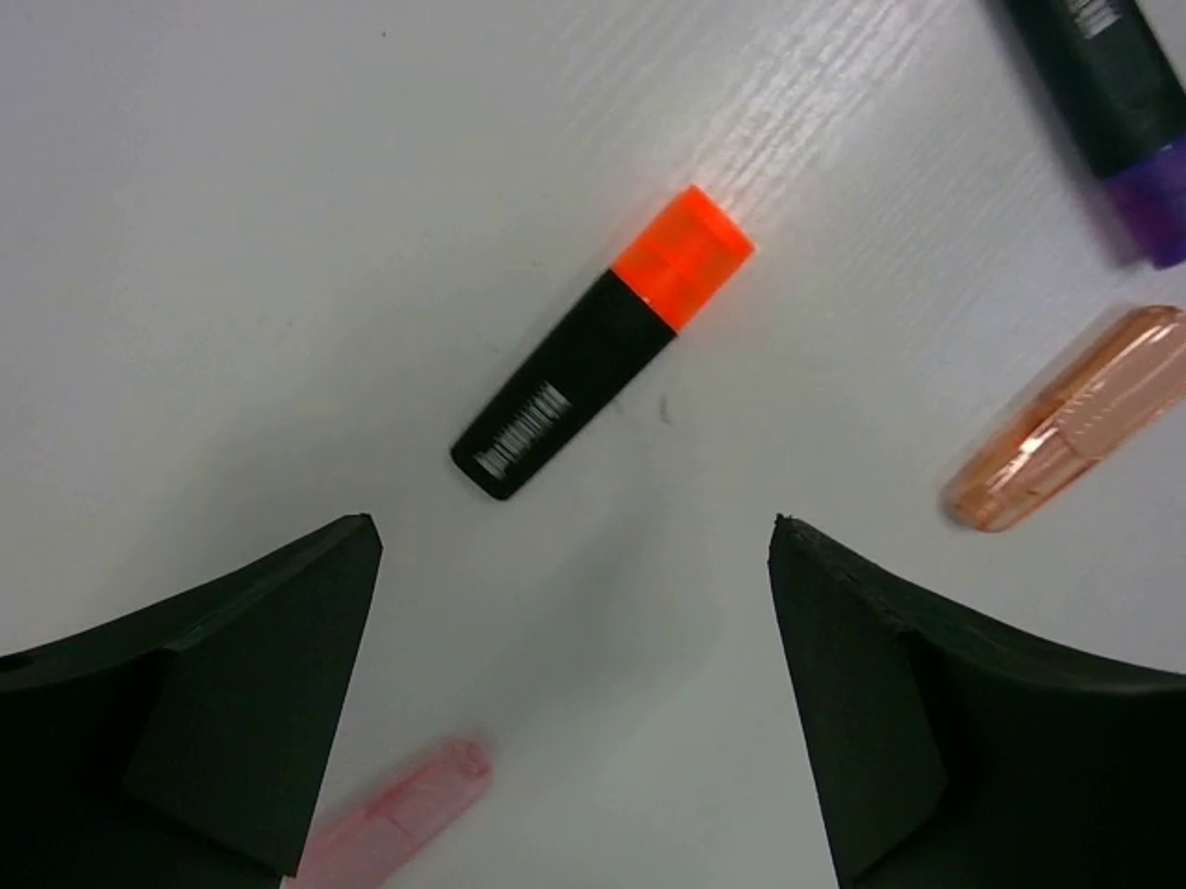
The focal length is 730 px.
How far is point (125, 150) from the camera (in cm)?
20.7
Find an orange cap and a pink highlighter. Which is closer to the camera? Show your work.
Orange cap: at (690, 250), depth ≈ 19.9 cm
Pink highlighter: at (377, 838), depth ≈ 25.3 cm
Depths: 19.9 < 25.3
Closer: orange cap
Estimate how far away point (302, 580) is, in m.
0.12
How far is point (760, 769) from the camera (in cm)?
25.4
